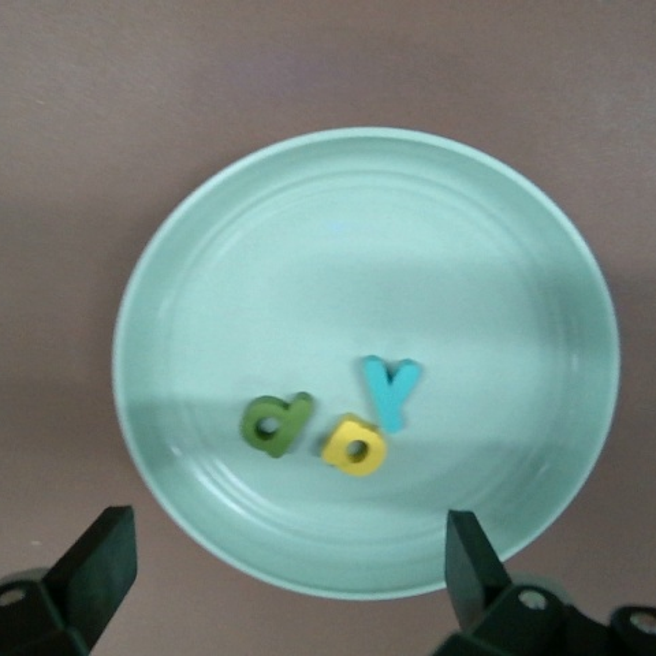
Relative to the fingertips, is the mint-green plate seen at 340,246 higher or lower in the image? The mint-green plate seen at 340,246 is higher in the image.
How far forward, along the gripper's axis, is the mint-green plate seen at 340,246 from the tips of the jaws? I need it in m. It's 0.061 m.
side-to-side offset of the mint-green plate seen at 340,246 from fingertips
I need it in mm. That's 16 mm right.
